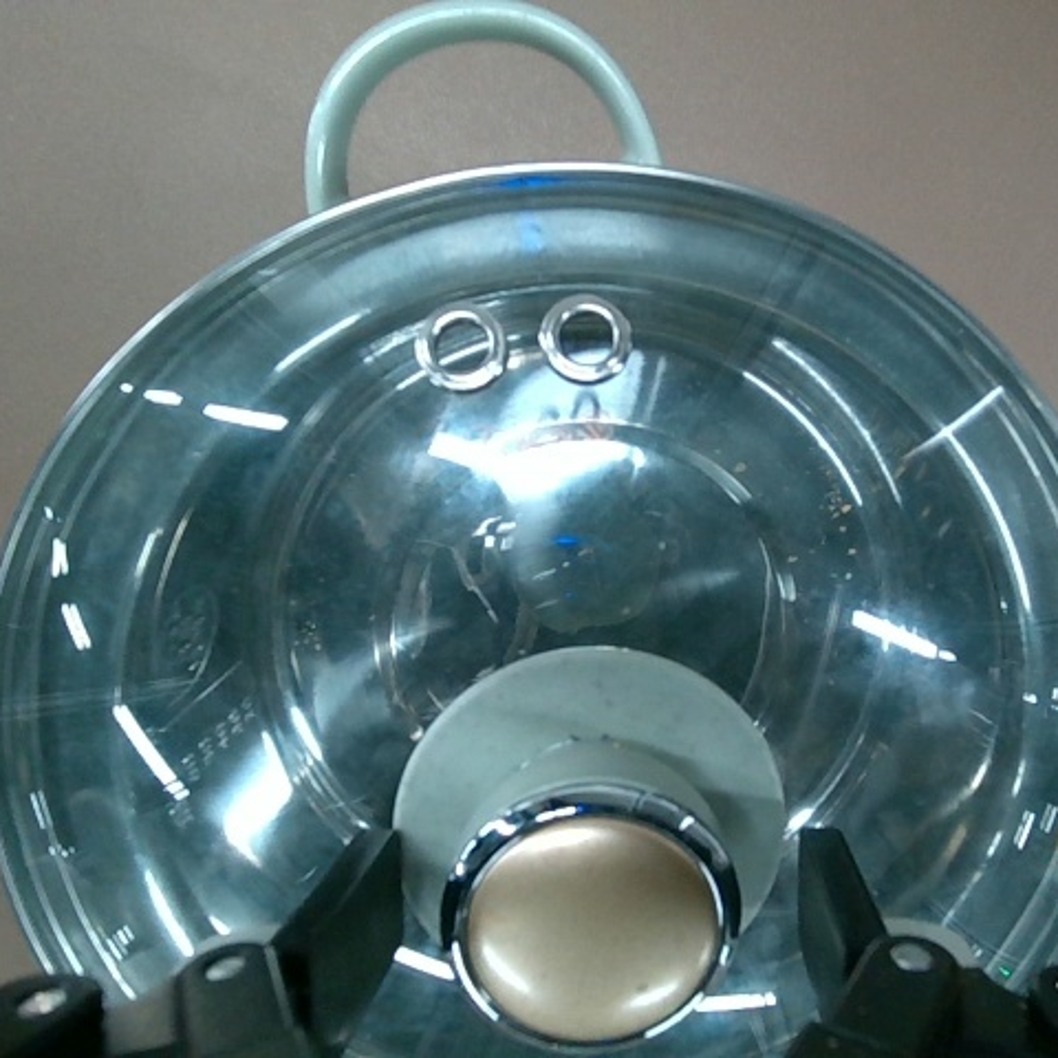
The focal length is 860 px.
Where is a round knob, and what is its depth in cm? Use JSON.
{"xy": [589, 918], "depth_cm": 12.9}
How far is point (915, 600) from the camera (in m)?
0.200
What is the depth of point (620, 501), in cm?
19.6
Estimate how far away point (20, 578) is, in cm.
16.8
